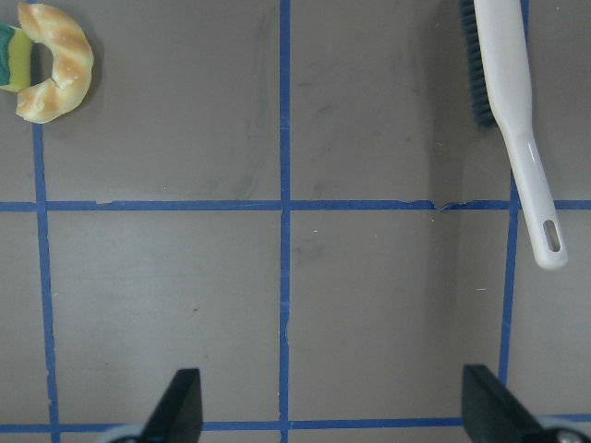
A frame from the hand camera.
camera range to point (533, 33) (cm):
42
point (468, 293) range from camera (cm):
45
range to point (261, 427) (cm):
46
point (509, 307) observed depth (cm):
46
